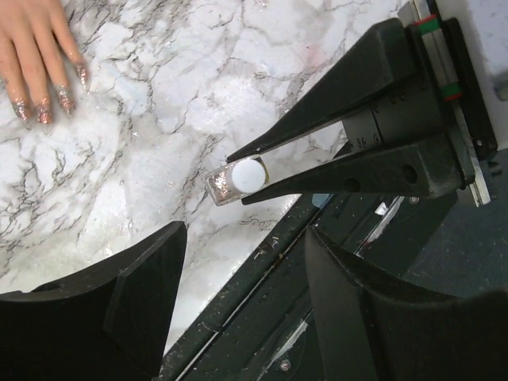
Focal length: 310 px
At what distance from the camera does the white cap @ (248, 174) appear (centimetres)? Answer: Around 13.9 cm.
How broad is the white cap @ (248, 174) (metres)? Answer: About 0.015 m, judging by the image.
